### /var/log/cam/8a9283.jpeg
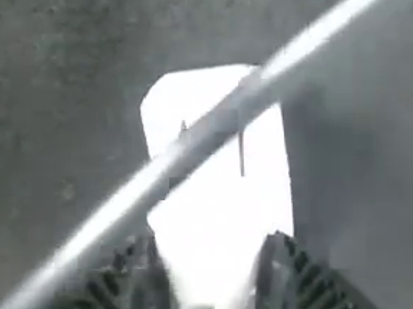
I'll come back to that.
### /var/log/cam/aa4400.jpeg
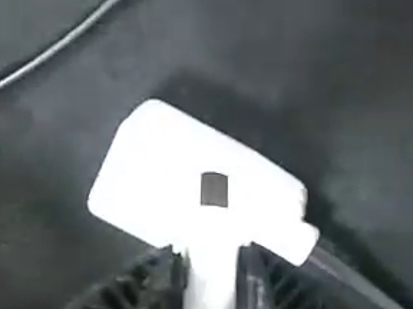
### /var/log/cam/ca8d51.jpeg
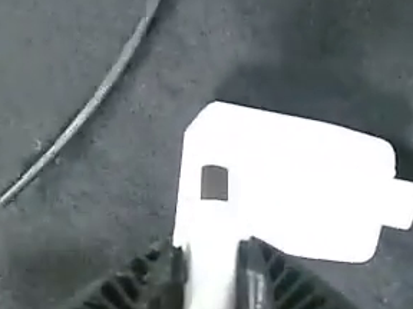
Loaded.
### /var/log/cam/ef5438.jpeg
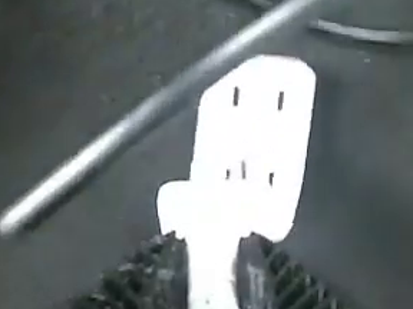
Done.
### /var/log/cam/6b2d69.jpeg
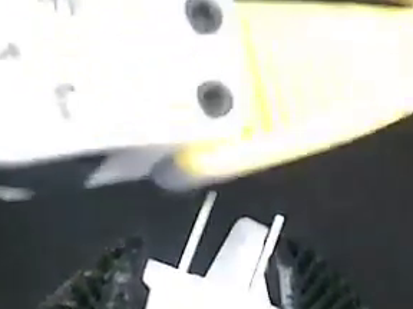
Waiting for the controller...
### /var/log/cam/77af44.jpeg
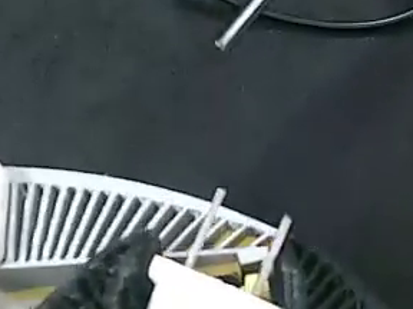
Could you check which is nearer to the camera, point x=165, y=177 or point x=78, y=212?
Point x=78, y=212.
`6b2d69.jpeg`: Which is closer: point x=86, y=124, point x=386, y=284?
Point x=86, y=124.
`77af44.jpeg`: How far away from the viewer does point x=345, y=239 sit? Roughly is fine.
25 centimeters.
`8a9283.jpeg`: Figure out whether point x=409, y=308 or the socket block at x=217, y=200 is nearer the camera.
The socket block at x=217, y=200.
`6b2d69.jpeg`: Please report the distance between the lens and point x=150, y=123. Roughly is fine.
7 centimeters.
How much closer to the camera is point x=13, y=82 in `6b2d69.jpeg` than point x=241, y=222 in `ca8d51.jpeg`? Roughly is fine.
8 centimeters.
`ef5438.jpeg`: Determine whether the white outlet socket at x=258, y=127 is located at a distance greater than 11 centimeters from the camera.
Yes.
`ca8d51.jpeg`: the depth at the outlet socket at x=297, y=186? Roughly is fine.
15 centimeters.
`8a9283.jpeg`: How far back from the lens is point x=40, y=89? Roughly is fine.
16 centimeters.
